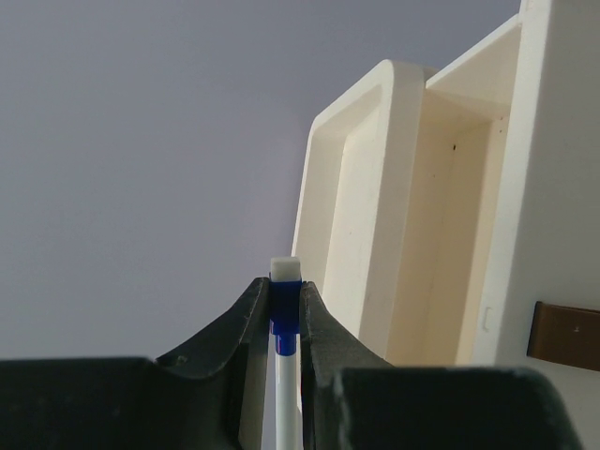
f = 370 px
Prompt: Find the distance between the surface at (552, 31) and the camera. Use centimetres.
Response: 12.7 cm

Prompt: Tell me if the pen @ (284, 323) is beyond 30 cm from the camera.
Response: no

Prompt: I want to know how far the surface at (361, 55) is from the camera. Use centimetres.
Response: 41.3 cm

